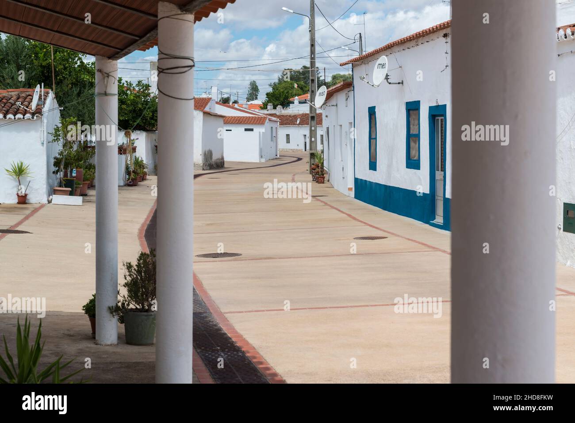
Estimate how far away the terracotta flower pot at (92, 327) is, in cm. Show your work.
Edges: (92, 317), (92, 338)
Real size ≈ 23.3 cm
Size in the image = 338 - 317 = 21 px
Focal length ≈ 690 px
Depth = focal length * real size / size in the image = 690 * 23.3 / 21 = 765.6 cm
